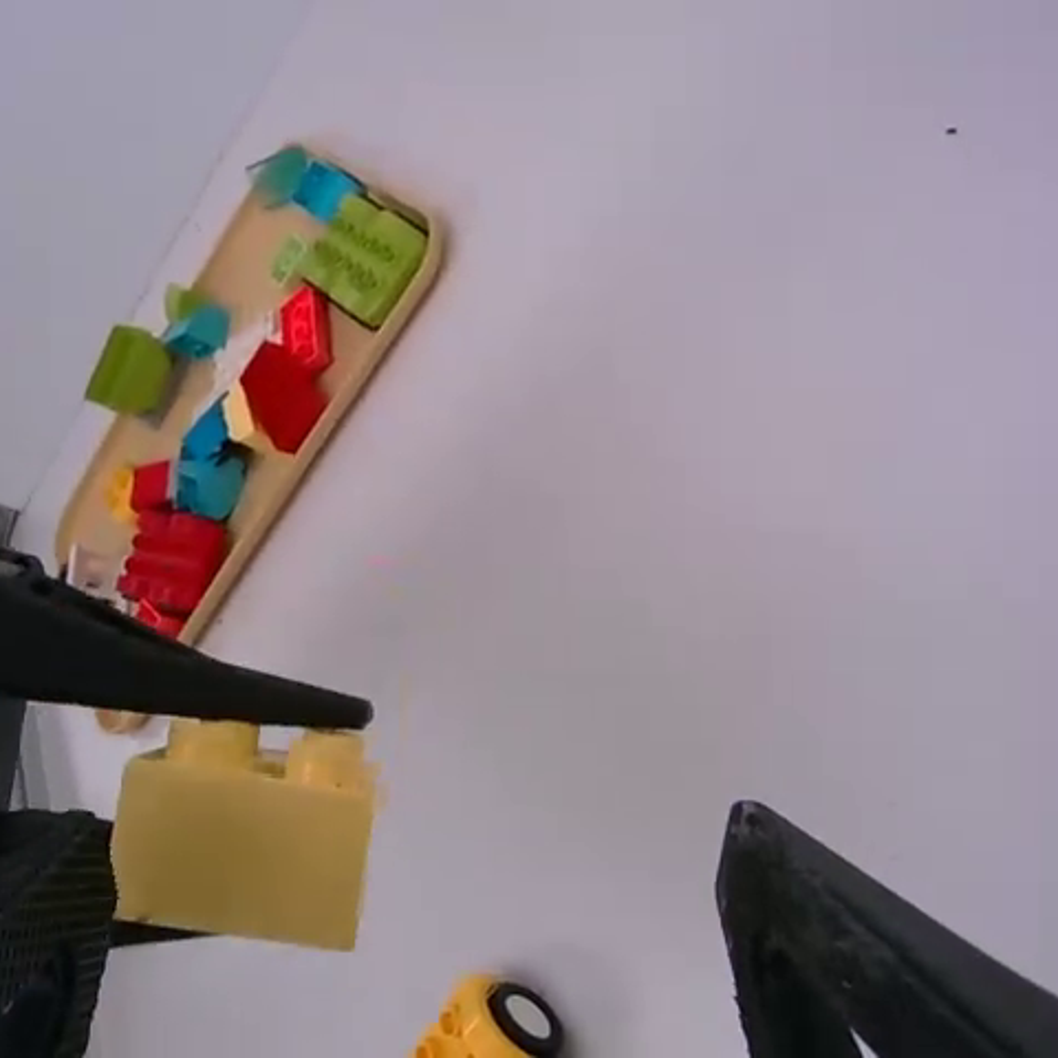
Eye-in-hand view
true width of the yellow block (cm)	3.3
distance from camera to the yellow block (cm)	11.2
